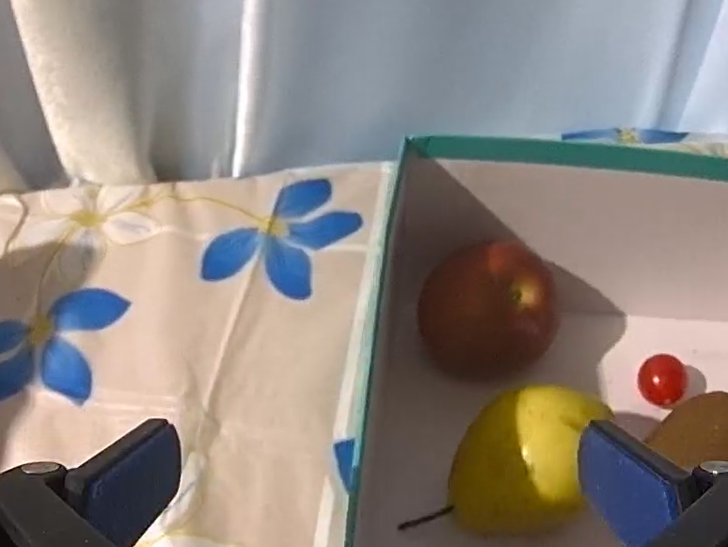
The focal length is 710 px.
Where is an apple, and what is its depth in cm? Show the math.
Location: (486, 310)
Opposite edges: (417, 324), (554, 297)
Size in the image = sqrt((554 - 417)**2 + (324 - 297)**2) = 140 px
Actual size ~ 6.5 cm
Depth = focal length * actual size / size in the image = 710 * 6.5 / 140 = 33.0 cm
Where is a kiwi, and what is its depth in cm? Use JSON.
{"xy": [711, 425], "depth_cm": 27.5}
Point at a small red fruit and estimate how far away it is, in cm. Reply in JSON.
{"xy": [664, 378], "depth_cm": 31.7}
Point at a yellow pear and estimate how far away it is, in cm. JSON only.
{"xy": [513, 480], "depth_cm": 25.5}
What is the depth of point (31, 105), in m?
0.437
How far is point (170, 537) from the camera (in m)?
0.277
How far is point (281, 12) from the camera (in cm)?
39.1
